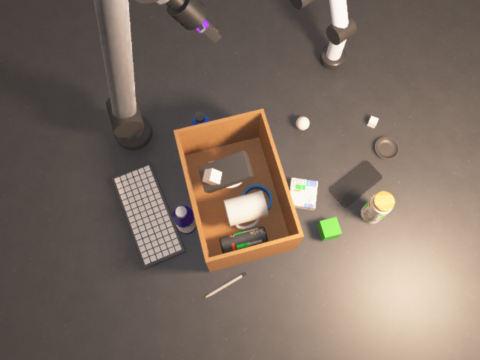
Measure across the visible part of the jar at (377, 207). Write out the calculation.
True span ≈ 5.8 cm
Endpoints: (369, 199), (385, 214)
Apparent span = √((385 − 369)² + (214 − 199)²) = 22 px
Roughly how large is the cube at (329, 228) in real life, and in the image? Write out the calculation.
True span ≈ 5.9 cm
Endpoints: (318, 231), (339, 226)
Apparent span = √((339 − 318)² + (231 − 226)²) = 22 px
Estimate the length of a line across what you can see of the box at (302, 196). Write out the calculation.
True span ≈ 8.8 cm
Endpoints: (301, 208), (304, 179)
Apparent span = √((304 − 301)² + (208 − 179)²) = 29 px
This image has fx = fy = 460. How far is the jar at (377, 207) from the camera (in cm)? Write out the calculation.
Depth = focal length × true span ÷ apparent span = 460 × 5.8 ÷ 22 = 121.3 cm
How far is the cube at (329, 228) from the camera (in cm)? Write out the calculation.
Depth = focal length × true span ÷ apparent span = 460 × 5.9 ÷ 22 = 123.4 cm
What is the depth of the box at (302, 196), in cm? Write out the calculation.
Depth = focal length × true span ÷ apparent span = 460 × 8.8 ÷ 29 = 139.6 cm
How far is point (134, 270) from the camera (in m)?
1.331
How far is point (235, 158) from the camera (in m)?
1.294
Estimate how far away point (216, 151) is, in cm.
144.9
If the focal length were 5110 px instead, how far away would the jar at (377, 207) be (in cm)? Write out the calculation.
Depth = focal length × true span ÷ apparent span = 5110 × 5.8 ÷ 22 = 1347.2 cm
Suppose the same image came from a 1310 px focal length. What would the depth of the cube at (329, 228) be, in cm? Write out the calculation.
Depth = focal length × true span ÷ apparent span = 1310 × 5.9 ÷ 22 = 351.3 cm
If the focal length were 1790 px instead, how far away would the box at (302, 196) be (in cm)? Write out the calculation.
Depth = focal length × true span ÷ apparent span = 1790 × 8.8 ÷ 29 = 543.2 cm
